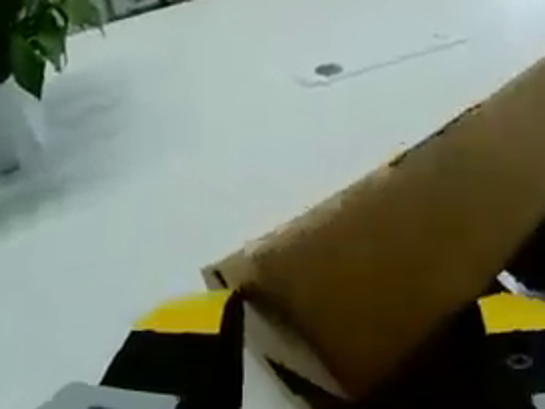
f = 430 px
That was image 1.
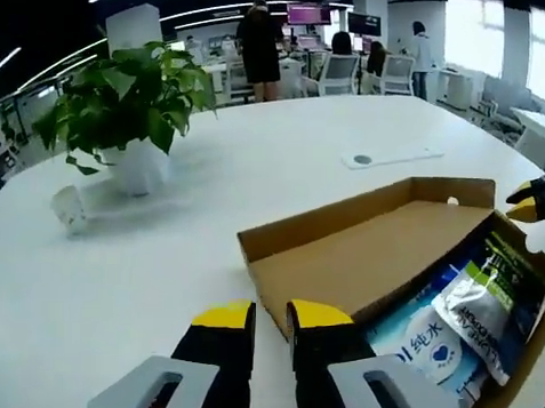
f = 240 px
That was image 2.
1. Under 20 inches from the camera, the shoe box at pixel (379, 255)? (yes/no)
Yes
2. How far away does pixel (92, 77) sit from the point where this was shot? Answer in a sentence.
The depth is 10.7 inches.
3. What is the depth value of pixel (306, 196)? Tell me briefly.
Approximately 16.4 inches.
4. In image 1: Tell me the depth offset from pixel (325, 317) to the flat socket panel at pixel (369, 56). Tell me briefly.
Roughly 20.3 inches.
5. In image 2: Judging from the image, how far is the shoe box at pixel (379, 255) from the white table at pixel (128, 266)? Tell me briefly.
Around 13.4 inches.
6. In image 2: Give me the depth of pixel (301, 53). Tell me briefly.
About 114.0 inches from the camera.
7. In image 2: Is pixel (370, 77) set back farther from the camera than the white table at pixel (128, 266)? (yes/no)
Yes
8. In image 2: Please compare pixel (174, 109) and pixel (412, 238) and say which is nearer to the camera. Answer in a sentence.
The closer one is pixel (412, 238).
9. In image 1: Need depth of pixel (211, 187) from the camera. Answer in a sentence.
I'd say 17.1 inches.
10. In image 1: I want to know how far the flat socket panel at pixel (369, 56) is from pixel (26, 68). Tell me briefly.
18.9 inches
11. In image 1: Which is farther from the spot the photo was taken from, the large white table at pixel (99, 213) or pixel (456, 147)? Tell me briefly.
The large white table at pixel (99, 213), I'd say.
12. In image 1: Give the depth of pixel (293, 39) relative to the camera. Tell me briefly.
Approximately 27.3 inches.
